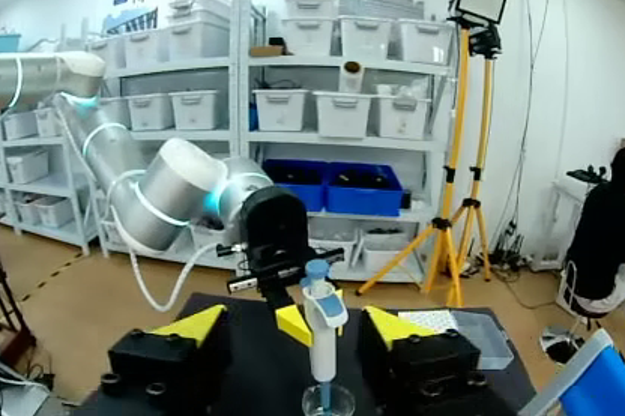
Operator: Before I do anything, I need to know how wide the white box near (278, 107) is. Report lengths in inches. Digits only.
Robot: 9.7
